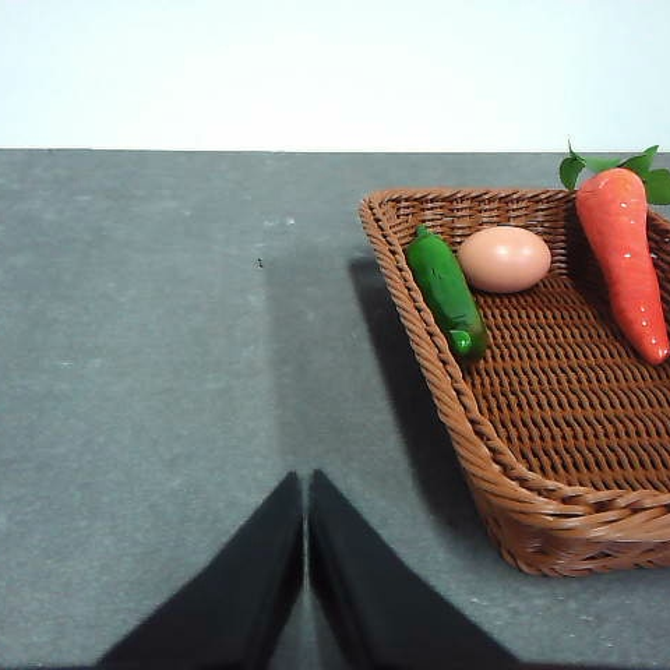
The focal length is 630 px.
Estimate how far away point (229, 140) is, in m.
0.740
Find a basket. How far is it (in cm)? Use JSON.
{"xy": [575, 419], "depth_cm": 33.5}
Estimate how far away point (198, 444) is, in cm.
32.4
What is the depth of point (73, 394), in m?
0.355
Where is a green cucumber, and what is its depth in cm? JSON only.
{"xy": [448, 292], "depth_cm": 36.9}
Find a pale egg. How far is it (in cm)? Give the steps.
Position in the image: (504, 258)
Edges: (504, 226), (504, 292)
Apparent span = 292 - 226 = 66 px
Physical span ≈ 4.6 cm
Distance from the camera = focal length * physical span / apparent span = 630 * 4.6 / 66 = 43.9 cm
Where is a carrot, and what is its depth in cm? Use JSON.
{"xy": [623, 258], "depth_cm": 40.5}
